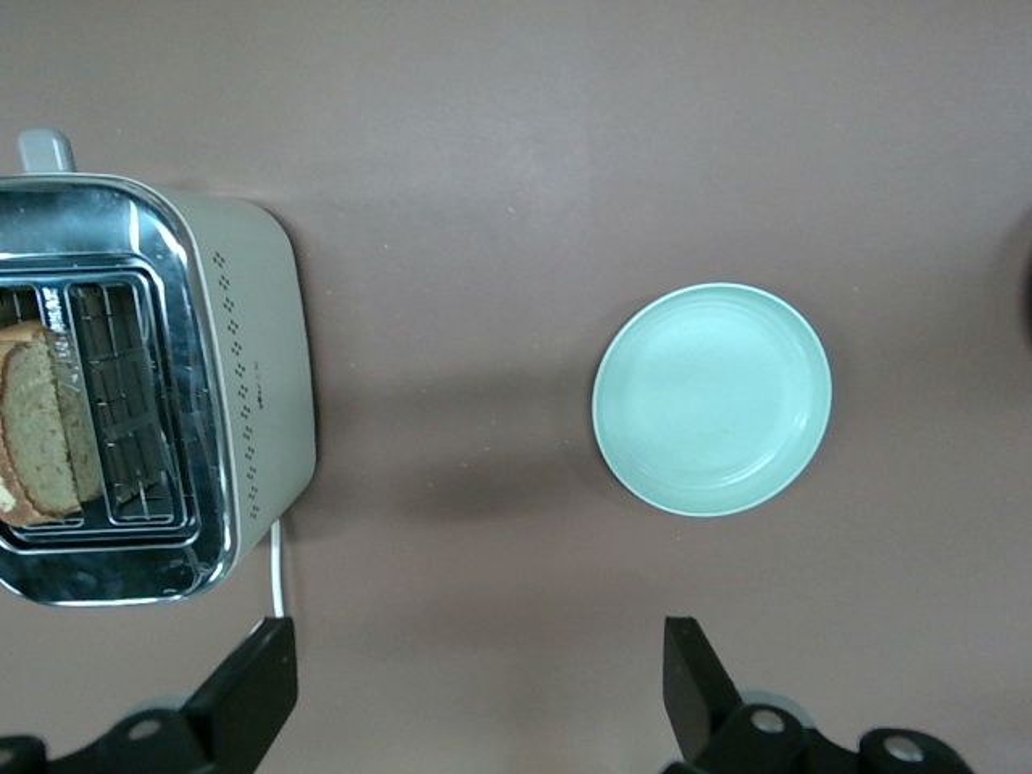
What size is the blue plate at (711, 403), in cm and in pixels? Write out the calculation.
Real size ~ 19.8 cm
Opposite edges: (594, 399), (829, 399)
Apparent size = 829 - 594 = 235 px
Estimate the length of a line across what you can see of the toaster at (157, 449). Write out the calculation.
Real size ~ 24.1 cm
Opposite edges: (157, 189), (157, 602)
Apparent size = 602 - 189 = 413 px
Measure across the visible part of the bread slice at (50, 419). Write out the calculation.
Real size ~ 9.9 cm
Opposite edges: (50, 336), (50, 520)
Apparent size = 520 - 336 = 184 px
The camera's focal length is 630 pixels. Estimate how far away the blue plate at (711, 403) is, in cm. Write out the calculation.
Distance from the camera = focal length * real size / apparent size = 630 * 19.8 / 235 = 53.1 cm
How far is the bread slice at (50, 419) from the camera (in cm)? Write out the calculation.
Distance from the camera = focal length * real size / apparent size = 630 * 9.9 / 184 = 33.9 cm
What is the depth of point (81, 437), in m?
0.358
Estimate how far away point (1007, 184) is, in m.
0.506
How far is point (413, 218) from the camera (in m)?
0.503
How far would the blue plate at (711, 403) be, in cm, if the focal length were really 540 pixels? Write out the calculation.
Distance from the camera = focal length * real size / apparent size = 540 * 19.8 / 235 = 45.5 cm
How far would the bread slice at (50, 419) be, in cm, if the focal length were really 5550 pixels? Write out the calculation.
Distance from the camera = focal length * real size / apparent size = 5550 * 9.9 / 184 = 298.6 cm
